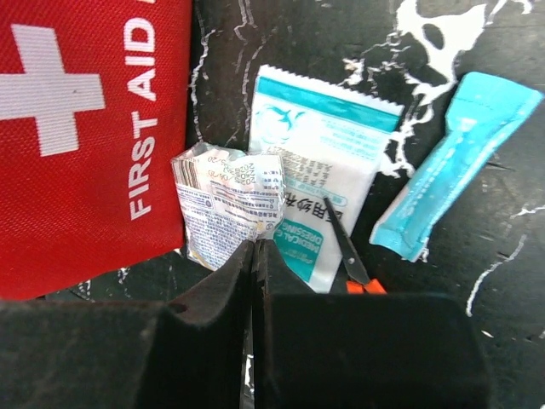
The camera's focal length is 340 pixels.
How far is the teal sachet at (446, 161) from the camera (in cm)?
12.3
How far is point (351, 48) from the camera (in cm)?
12.5
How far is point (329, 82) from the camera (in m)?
0.133
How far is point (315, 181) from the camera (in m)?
0.150
